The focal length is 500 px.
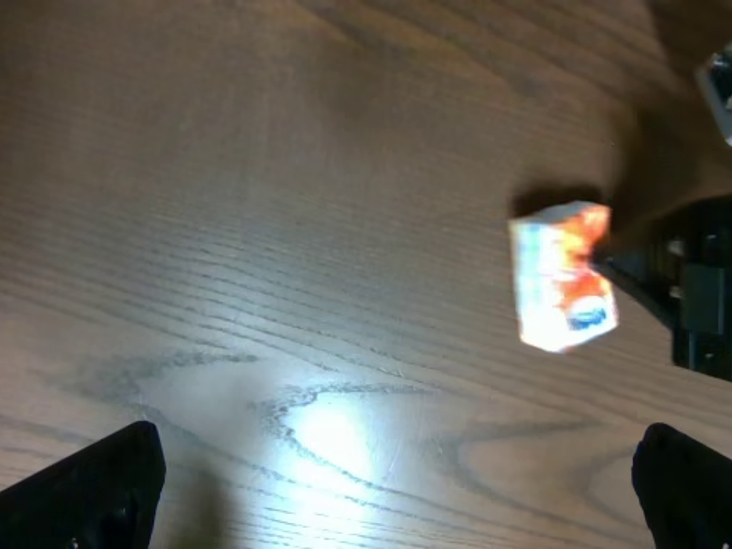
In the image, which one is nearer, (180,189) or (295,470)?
(180,189)

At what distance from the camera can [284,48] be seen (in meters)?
0.255

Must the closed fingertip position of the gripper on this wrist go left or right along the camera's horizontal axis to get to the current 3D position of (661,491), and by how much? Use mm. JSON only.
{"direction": "right", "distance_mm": 46}

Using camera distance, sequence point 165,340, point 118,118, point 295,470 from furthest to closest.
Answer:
point 295,470, point 165,340, point 118,118

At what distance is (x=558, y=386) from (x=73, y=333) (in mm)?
286

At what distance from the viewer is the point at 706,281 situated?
181 mm

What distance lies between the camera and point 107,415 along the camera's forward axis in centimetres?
29.3

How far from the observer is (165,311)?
11.07 inches

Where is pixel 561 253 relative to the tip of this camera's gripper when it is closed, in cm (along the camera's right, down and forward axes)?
(9.9, -4.5, 16.2)

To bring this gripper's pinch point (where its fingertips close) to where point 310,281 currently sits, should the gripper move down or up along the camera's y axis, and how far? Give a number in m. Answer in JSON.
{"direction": "up", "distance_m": 0.030}

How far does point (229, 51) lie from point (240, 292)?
126 millimetres

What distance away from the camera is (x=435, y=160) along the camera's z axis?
10.68 inches

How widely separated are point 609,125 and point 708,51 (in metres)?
0.069

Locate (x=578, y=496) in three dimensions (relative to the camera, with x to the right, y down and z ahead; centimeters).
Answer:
(14.4, 15.1, 32.5)

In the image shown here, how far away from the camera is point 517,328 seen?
11.64 inches

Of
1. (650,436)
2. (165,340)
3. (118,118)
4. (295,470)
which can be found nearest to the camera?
(650,436)

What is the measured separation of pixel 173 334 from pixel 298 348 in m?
0.070

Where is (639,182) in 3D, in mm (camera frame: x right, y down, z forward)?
(161, -54, 279)

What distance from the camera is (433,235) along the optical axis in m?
0.280

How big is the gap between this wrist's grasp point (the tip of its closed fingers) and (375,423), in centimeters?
21.7

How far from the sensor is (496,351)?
29.8 cm

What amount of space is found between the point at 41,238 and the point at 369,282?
0.175 metres

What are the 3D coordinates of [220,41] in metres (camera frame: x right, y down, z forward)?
(-0.073, -0.117, 0.253)

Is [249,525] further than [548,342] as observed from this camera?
Yes

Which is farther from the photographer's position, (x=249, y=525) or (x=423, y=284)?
(x=249, y=525)

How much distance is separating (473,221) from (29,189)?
0.235 meters

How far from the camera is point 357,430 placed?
0.999 feet
